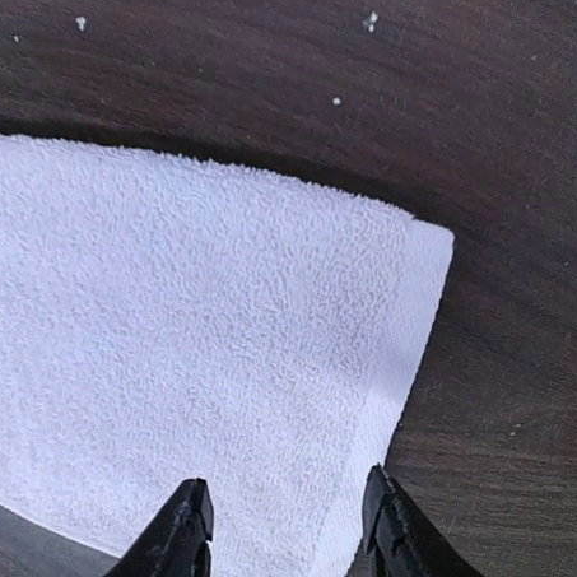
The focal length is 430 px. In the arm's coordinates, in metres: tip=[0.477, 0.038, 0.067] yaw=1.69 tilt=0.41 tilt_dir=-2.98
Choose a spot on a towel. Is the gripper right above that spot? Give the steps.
Towel: pixel (107, 325)
Spot straight below the gripper: (291, 426)
Gap right in the image ≈ -0.064 m
Gap up in the image ≈ 0.036 m
Image right, in the arm's axes = (cos(yaw), sin(yaw)) = (cos(1.69), sin(1.69)) = (-0.119, 0.993)
Image up, in the arm's axes = (-sin(yaw), cos(yaw)) = (-0.993, -0.119)
Move = gap right × image right + gap up × image up = -0.064 × (-0.119, 0.993) + 0.036 × (-0.993, -0.119) = (-0.028, -0.068) m
New position = tip + move = (0.477, 0.038) + (-0.028, -0.068) = (0.449, -0.030) m
Distance to move = √((-0.028)² + (-0.068)²) = 0.074 m
Lined up (within 0.02 m)? 0.074 ≥ 0.02, so no
